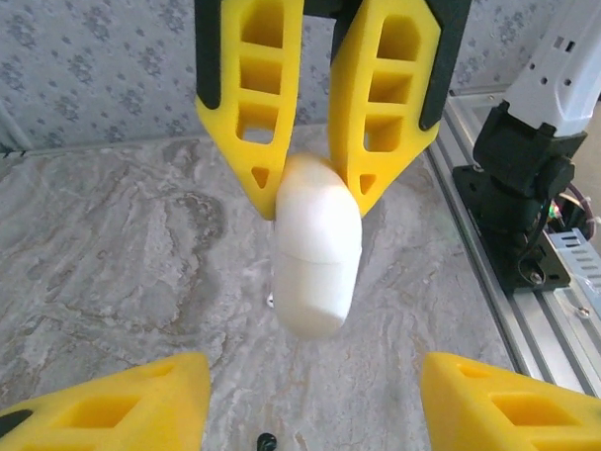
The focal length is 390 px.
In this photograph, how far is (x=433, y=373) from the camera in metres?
0.08

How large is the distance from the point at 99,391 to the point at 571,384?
39.8 cm

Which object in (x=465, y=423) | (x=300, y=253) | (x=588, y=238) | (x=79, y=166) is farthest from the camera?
(x=79, y=166)

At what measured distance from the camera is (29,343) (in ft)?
1.35

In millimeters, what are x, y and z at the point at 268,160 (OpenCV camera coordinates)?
(-9, -18, 106)

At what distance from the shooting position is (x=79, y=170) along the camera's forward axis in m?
0.61

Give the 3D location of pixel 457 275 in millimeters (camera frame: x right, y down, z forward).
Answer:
(172, 55, 420)

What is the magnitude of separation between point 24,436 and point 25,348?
43.8 centimetres

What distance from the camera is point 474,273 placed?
1.385ft

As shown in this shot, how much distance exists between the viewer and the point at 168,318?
0.42 meters

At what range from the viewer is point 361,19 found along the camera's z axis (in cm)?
9.9

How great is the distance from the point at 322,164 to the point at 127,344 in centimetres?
37.0

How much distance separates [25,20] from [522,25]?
2.495ft

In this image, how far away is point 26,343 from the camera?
411 mm

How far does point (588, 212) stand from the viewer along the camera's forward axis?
0.45m

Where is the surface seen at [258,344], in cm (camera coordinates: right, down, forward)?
(-4.2, 11.9, 38.7)

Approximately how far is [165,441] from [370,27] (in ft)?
0.33

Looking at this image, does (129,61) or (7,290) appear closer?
(7,290)

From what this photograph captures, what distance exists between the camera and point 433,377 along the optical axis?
0.271 ft

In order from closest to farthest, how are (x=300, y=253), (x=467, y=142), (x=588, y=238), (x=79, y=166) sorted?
1. (x=300, y=253)
2. (x=588, y=238)
3. (x=467, y=142)
4. (x=79, y=166)

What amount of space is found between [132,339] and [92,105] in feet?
1.55

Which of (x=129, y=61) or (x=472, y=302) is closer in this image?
(x=472, y=302)
